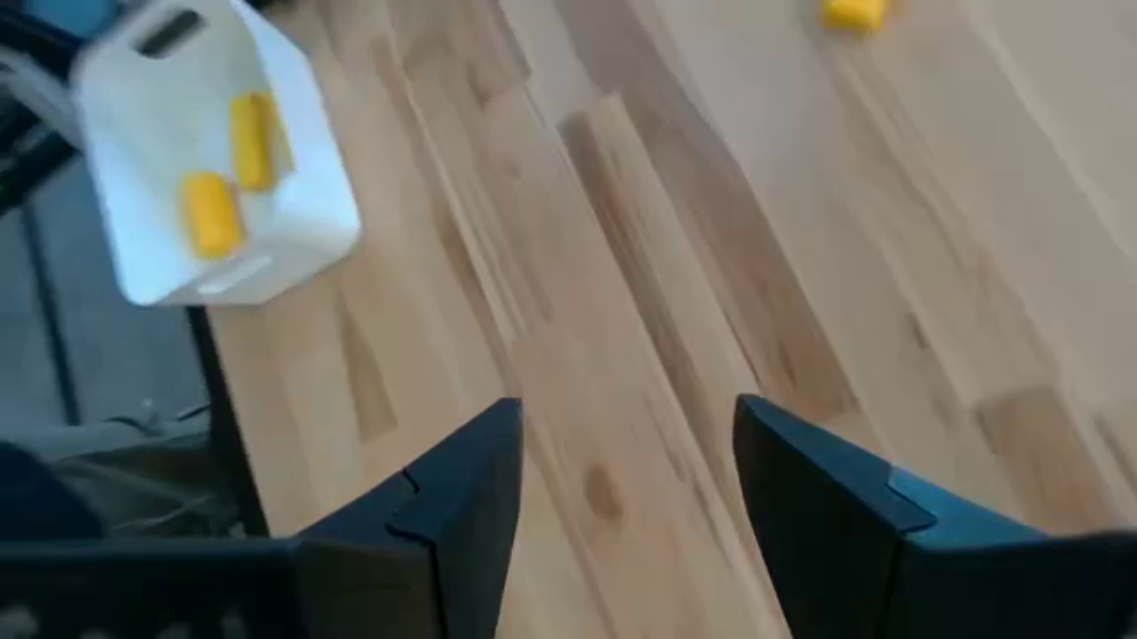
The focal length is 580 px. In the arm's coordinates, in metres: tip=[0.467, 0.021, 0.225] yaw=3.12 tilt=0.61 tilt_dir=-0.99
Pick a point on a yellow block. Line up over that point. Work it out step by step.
Yellow block: pixel (206, 194)
Going straight down, the gripper lands at: (747, 406)
Offset right in the picture ≈ -0.371 m
Offset up in the picture ≈ 0.150 m
Picture right, in the arm's axes = (cos(yaw), sin(yaw)) = (cos(3.12), sin(3.12)) = (-1.000, 0.022)
Picture up, in the arm's axes = (-sin(yaw), cos(yaw)) = (-0.022, -1.000)
Move = offset right * picture right + offset up * picture up = -0.371 * (-1.000, 0.022) + 0.150 * (-0.022, -1.000) = (0.368, -0.158) m
Goal = tip + move = (0.467, 0.021) + (0.368, -0.158) = (0.835, -0.137) m
Distance to move = sqrt(0.368^2 + (-0.158)^2) = 0.400 m
Lined up to begin with (within 0.02 m)? 0.400 >= 0.02, so no
